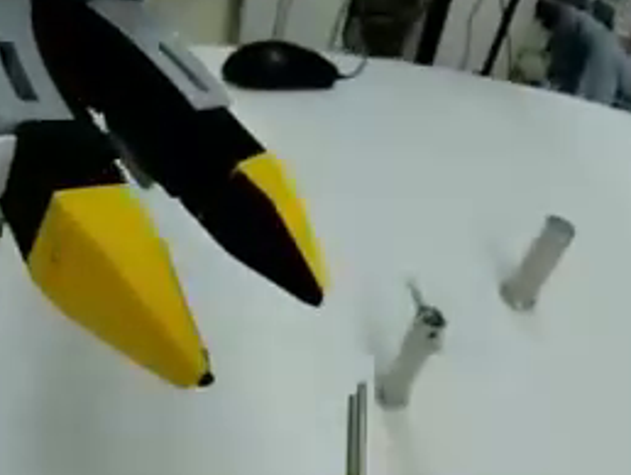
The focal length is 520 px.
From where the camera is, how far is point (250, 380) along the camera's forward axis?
0.797 ft

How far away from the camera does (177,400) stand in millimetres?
228

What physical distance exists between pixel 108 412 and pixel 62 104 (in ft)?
0.541

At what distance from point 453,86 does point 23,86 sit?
1.734 feet

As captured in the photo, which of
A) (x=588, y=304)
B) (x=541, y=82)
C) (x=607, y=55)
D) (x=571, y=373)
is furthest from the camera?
(x=541, y=82)

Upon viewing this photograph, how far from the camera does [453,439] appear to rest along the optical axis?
0.771 feet

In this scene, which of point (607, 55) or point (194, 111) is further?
point (607, 55)

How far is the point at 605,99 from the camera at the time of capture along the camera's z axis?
183.4cm

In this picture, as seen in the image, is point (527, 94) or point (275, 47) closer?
point (275, 47)

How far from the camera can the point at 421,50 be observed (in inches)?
34.91

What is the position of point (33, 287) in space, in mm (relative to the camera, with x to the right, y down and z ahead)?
(-159, 25, 260)

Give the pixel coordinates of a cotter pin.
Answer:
(358, 451)

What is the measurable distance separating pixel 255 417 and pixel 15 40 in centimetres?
18.7

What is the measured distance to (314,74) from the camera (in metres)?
0.477

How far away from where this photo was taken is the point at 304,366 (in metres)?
0.255

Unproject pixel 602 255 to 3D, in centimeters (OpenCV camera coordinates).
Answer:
(23.2, 1.1, 37.4)

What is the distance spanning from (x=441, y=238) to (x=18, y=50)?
0.975ft

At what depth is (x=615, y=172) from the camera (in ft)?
1.618
